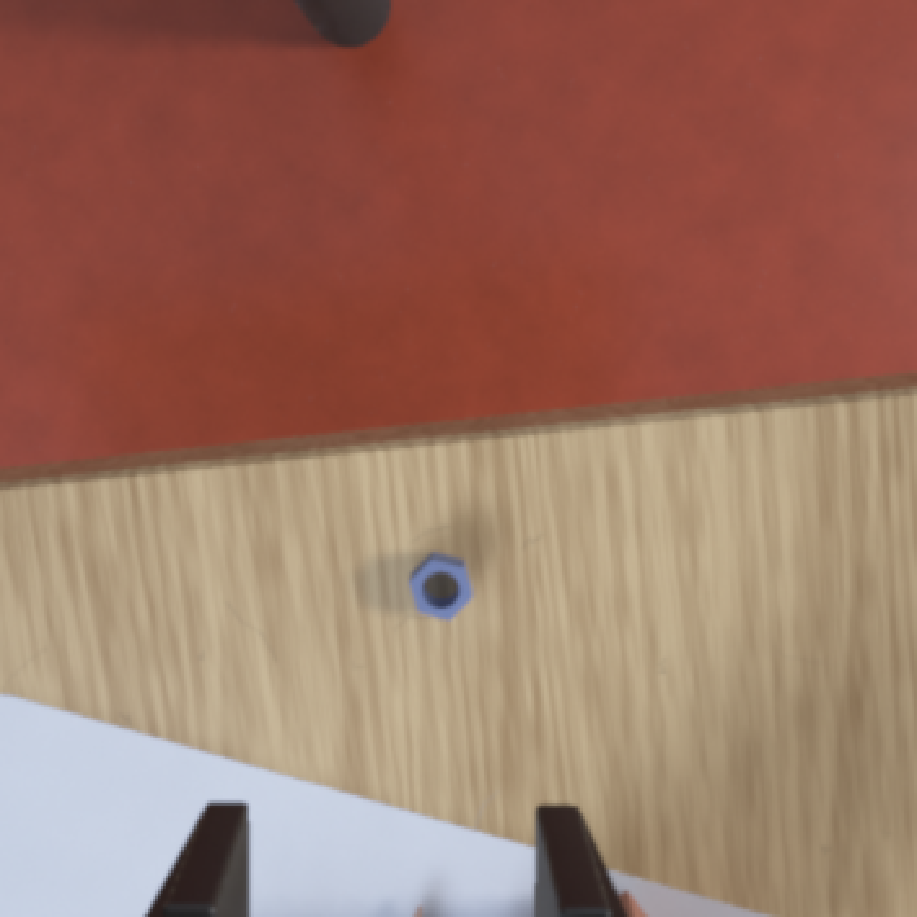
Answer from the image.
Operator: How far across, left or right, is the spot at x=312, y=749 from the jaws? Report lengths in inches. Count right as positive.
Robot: -1
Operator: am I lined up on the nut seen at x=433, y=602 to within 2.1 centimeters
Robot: yes
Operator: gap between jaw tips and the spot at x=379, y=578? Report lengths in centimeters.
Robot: 16
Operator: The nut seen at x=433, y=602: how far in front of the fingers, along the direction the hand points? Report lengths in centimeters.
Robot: 15
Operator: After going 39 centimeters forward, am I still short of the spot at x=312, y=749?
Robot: no
